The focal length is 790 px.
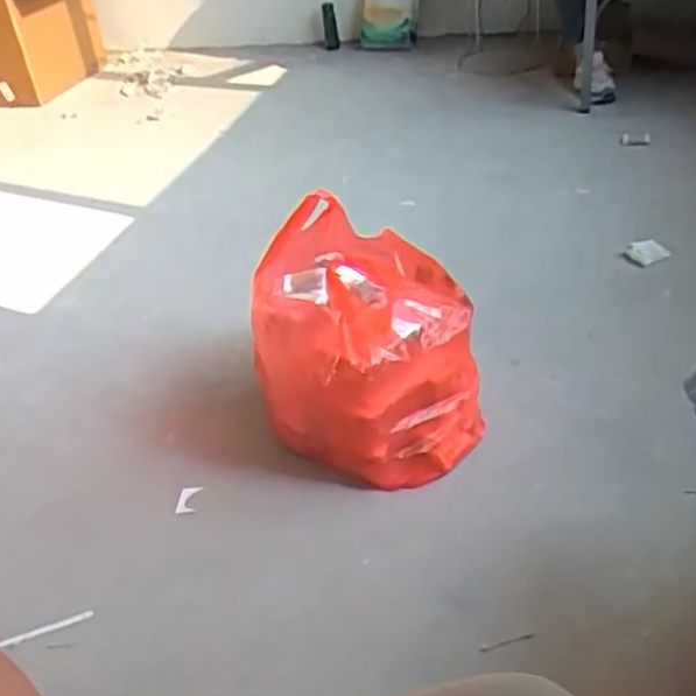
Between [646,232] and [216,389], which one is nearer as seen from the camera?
[216,389]

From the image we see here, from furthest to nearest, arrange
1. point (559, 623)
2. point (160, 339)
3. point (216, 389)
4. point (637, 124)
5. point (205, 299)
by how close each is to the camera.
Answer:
1. point (637, 124)
2. point (205, 299)
3. point (160, 339)
4. point (216, 389)
5. point (559, 623)

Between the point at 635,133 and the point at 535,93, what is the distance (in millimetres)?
511

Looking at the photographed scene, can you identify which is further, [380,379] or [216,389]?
[216,389]

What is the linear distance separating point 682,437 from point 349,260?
24.70 inches

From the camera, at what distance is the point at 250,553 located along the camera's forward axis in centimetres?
122.0

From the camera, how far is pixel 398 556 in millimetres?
1165

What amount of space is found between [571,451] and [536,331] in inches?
12.87

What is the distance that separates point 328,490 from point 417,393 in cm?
21.7

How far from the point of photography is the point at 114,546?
51.23 inches

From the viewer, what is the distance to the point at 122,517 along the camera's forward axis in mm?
1339

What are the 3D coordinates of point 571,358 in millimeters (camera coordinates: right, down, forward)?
(439, 21, 1552)

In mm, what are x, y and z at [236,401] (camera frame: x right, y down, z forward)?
(-206, 99, 1470)

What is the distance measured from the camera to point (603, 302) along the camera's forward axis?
1.676m

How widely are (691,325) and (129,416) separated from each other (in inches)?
43.36

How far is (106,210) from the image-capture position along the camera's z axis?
2334 millimetres

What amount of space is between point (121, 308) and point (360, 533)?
3.118 ft

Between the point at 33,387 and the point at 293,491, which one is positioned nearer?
the point at 293,491

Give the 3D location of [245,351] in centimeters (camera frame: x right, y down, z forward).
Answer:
(-20.5, 0.7, 159.1)

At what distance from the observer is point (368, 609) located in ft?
3.728

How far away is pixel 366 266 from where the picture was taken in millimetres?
1405

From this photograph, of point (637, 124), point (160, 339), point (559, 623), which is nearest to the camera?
point (559, 623)

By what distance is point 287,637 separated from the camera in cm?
115.5
